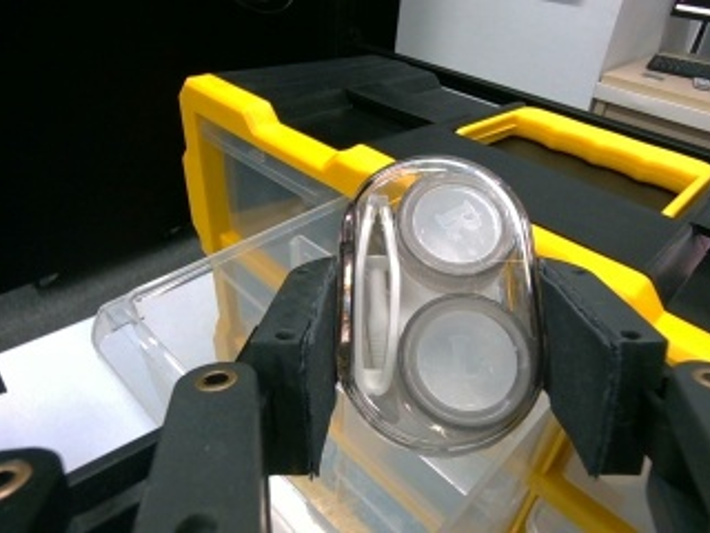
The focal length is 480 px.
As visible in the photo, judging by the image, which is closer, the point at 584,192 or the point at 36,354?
the point at 584,192

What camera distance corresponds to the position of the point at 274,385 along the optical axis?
0.073 metres

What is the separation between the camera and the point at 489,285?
0.267 feet

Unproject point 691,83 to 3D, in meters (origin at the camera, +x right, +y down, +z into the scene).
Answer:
(0.877, -0.479, 1.178)

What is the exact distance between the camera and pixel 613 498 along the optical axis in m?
0.174

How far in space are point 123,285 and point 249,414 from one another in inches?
65.21

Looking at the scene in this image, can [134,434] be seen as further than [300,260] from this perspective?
Yes

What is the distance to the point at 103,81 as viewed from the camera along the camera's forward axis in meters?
1.301

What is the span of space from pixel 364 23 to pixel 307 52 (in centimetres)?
38.0

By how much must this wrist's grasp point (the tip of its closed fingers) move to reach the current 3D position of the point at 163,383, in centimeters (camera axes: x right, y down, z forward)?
(-7.4, 2.7, 3.4)

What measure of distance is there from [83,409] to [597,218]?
477 millimetres

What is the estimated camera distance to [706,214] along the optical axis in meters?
0.172

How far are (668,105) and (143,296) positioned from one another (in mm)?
1281

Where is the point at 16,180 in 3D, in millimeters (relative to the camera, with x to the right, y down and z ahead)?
(-855, -218, 1296)

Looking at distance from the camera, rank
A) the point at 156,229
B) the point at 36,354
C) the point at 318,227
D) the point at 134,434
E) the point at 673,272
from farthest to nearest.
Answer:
the point at 156,229 > the point at 36,354 > the point at 134,434 > the point at 318,227 > the point at 673,272

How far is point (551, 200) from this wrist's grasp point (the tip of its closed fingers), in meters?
0.091

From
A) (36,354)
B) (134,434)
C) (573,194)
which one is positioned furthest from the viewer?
(36,354)

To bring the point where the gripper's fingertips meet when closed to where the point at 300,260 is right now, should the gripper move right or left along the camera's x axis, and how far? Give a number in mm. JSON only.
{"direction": "left", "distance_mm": 40}

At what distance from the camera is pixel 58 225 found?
1418mm

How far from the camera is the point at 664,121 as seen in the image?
1.107 meters

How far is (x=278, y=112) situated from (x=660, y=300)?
0.192 metres

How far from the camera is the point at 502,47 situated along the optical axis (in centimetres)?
129.2

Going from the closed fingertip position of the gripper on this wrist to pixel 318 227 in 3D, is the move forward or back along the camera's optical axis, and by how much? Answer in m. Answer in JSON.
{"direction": "forward", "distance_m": 0.093}

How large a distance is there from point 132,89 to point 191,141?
49.02 inches

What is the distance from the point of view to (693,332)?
0.130 m

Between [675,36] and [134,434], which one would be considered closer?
[134,434]

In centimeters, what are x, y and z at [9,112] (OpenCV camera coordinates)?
(-81.4, -36.7, 121.2)
